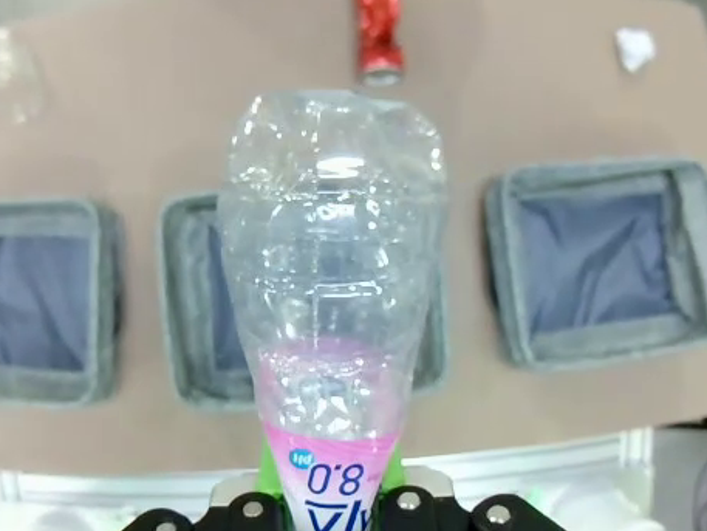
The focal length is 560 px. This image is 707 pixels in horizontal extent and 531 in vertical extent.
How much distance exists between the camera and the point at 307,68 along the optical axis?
0.649m

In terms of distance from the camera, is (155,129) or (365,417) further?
(155,129)

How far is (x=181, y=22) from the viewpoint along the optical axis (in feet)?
2.105

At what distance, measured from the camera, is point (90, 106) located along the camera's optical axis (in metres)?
0.628

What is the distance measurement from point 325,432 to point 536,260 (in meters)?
0.591

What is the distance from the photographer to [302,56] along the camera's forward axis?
64.9 cm

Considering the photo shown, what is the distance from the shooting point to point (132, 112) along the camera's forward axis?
0.631 m

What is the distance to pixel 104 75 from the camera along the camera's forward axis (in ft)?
2.071

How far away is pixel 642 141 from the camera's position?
2.215 feet

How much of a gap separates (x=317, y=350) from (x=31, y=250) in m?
0.634

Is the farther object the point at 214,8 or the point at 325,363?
the point at 214,8

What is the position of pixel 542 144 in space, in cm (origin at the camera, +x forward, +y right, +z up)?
(66.4, 23.3, 15.0)

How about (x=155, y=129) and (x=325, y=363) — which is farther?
(x=155, y=129)

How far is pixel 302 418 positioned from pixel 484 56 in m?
0.658

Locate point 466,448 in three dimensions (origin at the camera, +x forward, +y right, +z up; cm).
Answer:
(63.8, 13.6, -21.4)

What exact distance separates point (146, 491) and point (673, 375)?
757mm

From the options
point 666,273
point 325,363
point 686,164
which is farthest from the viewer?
point 666,273

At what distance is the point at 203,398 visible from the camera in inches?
22.14

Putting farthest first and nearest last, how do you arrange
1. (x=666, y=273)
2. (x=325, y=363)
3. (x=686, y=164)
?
(x=666, y=273) → (x=686, y=164) → (x=325, y=363)

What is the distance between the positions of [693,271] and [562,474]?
36.9cm

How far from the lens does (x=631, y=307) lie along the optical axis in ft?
2.152

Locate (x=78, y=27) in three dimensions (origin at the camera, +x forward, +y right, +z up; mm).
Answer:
(632, -351, 316)

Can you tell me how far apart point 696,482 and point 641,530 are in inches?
51.30
